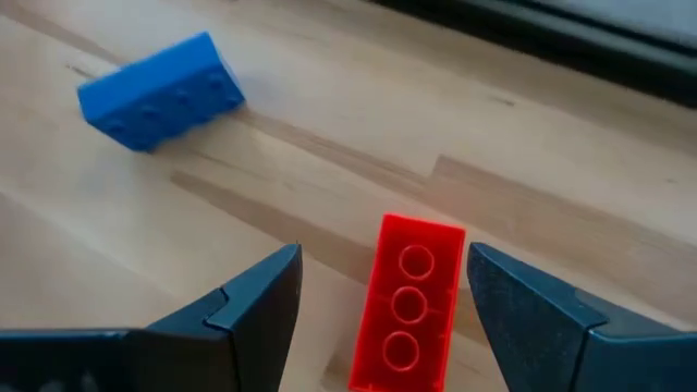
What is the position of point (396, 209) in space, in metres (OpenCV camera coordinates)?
(0.019, 0.006, 0.163)

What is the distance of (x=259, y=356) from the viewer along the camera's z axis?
0.070m

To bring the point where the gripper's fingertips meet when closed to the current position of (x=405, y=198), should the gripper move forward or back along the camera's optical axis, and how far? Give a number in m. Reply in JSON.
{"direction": "forward", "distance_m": 0.055}

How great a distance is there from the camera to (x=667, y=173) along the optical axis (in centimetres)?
16.1

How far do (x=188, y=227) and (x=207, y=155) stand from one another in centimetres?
3.8

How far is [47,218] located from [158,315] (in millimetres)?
80

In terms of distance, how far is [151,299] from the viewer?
0.157 m

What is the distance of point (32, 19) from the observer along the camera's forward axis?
0.216 metres

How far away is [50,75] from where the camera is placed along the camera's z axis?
0.658 ft

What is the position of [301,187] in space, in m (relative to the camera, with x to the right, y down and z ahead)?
(-0.026, -0.005, 0.169)

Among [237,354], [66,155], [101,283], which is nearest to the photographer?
[237,354]

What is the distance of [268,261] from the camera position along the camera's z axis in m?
0.089

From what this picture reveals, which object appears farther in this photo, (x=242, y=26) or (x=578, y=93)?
(x=242, y=26)

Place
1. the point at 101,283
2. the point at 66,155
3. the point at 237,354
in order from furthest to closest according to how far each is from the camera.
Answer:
the point at 66,155
the point at 101,283
the point at 237,354

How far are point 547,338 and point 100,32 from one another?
0.267 metres

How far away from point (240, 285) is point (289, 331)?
24 millimetres

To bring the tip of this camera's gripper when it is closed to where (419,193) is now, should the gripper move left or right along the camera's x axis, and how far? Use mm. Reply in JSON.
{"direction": "right", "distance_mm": 19}

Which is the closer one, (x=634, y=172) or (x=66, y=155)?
(x=634, y=172)

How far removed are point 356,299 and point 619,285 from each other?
0.366ft

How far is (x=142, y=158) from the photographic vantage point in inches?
7.08

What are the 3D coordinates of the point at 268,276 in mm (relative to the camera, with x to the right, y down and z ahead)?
(-20, 18, 79)

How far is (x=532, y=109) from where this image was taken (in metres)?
0.175

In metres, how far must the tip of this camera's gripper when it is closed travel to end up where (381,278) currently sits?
0.025

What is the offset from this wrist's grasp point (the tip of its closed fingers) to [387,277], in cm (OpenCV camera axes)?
(0.1, 1.1, 2.2)

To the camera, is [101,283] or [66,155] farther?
[66,155]

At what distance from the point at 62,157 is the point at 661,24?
32.2 centimetres

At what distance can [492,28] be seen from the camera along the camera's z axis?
0.185 meters
